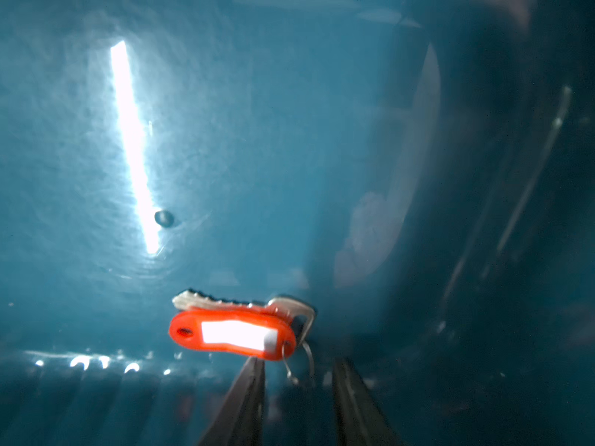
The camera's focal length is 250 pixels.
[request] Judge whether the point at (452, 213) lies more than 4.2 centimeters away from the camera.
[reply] yes
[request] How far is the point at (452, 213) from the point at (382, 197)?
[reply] about 2.5 centimeters
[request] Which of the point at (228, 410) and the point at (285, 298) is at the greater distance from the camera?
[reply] the point at (285, 298)
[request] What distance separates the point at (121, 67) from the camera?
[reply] about 6.2 centimeters
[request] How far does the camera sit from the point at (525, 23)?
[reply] about 6.2 centimeters
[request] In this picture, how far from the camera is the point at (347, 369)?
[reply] about 8.3 centimeters
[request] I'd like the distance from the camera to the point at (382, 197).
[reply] about 8.0 centimeters
